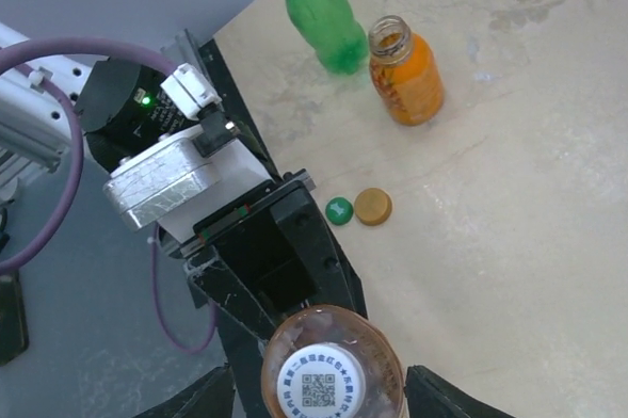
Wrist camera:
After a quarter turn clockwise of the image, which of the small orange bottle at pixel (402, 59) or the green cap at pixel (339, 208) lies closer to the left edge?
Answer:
The green cap
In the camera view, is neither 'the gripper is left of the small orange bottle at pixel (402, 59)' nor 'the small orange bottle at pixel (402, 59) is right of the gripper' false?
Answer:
Yes
